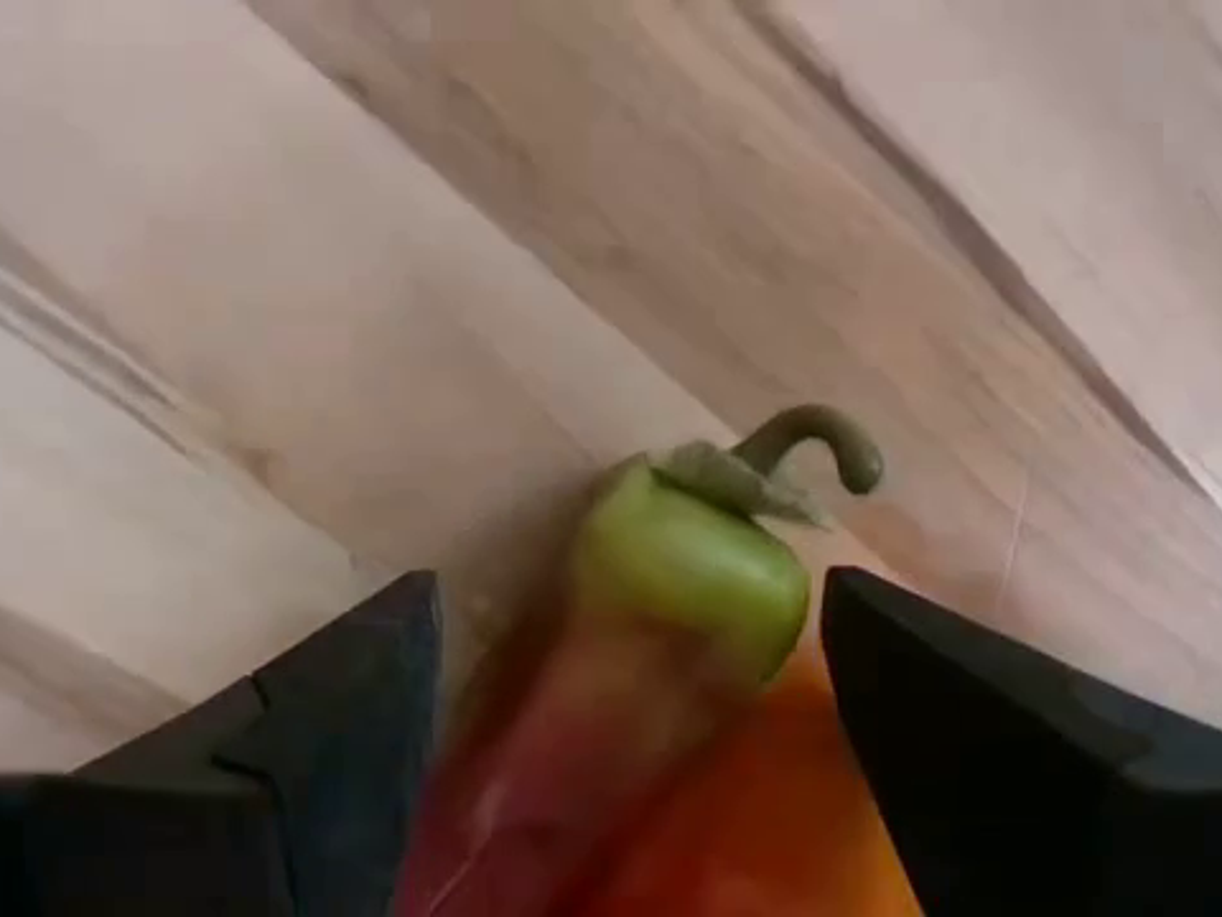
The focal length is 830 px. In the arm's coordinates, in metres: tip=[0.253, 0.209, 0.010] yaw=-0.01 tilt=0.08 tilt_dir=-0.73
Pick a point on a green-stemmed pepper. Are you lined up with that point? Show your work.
Green-stemmed pepper: pixel (660, 612)
Where the gripper would land: (651, 600)
Error right in the picture ≈ 0.000 m
Error up in the picture ≈ 0.004 m
Picture right, in the arm's axes = (cos(yaw), sin(yaw)) = (cos(-0.01), sin(-0.01)) = (1.000, -0.010)
Picture up, in the arm's axes = (-sin(yaw), cos(yaw)) = (0.010, 1.000)
Move = error right × picture right + error up × picture up = 0.000 × (1.000, -0.010) + 0.004 × (0.010, 1.000) = (0.000, 0.004) m
New position = tip + move = (0.253, 0.209) + (0.000, 0.004) = (0.253, 0.213) m
Distance to move = √(0.000² + 0.004²) = 0.004 m
Lined up (within 0.02 m)? 0.004 < 0.02, so yes
